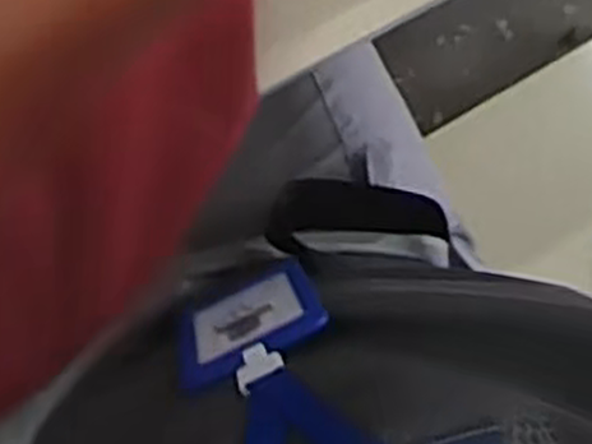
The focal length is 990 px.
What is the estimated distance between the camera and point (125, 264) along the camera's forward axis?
48.7 centimetres

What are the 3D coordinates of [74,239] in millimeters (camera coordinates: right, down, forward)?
(-102, 8, 454)

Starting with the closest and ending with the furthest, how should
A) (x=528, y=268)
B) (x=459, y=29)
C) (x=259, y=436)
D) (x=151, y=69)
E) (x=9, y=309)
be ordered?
(x=259, y=436)
(x=151, y=69)
(x=9, y=309)
(x=528, y=268)
(x=459, y=29)

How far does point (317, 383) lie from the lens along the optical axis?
14.61 inches

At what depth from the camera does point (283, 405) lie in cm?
36.1

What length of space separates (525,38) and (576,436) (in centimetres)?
111.2

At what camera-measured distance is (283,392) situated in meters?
0.371

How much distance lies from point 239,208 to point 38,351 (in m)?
0.230

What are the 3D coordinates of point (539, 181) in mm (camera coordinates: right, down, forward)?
(199, -33, 813)

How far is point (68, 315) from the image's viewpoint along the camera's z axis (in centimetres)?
48.1

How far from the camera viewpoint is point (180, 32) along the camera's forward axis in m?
0.411

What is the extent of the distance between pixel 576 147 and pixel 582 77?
57mm

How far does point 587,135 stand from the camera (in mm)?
812

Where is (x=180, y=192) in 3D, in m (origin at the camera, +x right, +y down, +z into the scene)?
(-0.055, -0.014, 0.474)

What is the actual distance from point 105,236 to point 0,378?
86 mm

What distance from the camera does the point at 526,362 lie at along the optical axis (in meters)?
0.365

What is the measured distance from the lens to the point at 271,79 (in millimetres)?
470

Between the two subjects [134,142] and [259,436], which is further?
[134,142]

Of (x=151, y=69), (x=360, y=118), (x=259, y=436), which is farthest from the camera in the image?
(x=360, y=118)

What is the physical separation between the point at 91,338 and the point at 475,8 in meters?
0.932

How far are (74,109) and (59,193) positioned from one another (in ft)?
0.817

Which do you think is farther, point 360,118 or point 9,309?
point 360,118

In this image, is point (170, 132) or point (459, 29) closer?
point (170, 132)
